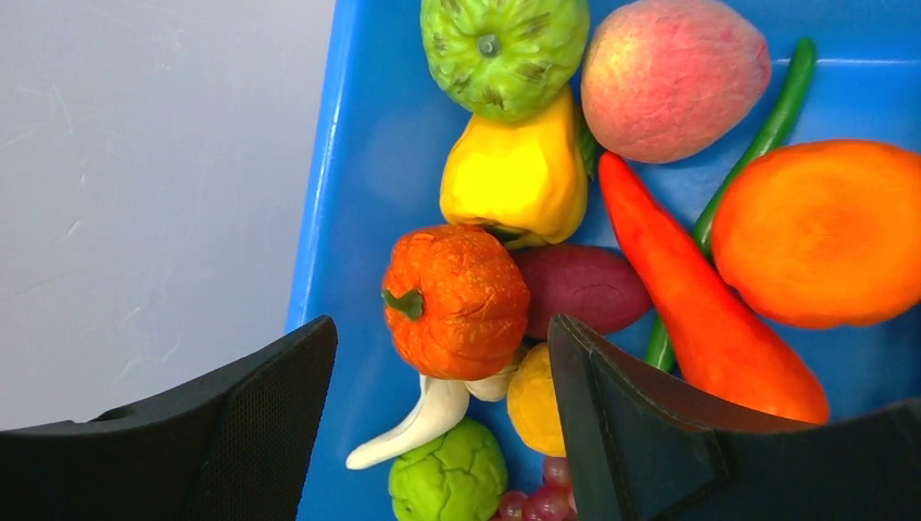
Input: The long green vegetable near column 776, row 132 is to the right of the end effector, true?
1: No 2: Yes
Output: 2
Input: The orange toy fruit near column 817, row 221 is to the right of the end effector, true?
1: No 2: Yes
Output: 2
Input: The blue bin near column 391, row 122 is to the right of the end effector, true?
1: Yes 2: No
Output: 2
